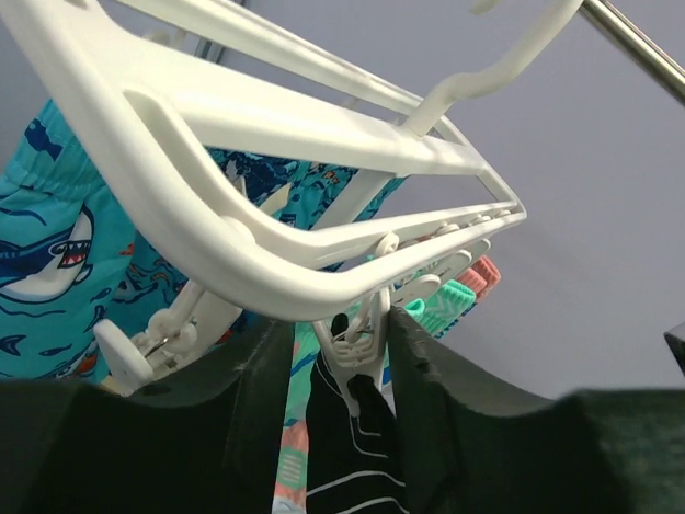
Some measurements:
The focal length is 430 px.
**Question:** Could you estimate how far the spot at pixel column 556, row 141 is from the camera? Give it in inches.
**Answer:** 19.7 inches.

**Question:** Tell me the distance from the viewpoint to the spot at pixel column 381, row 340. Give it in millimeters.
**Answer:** 142 millimeters.

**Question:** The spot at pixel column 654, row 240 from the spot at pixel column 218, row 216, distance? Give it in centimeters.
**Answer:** 56.9 centimeters.

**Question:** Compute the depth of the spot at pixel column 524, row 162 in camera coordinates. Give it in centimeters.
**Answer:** 51.8 centimeters.

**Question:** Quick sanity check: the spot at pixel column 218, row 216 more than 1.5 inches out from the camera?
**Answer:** Yes.

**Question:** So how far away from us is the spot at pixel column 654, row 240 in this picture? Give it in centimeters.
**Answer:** 49.3 centimeters.

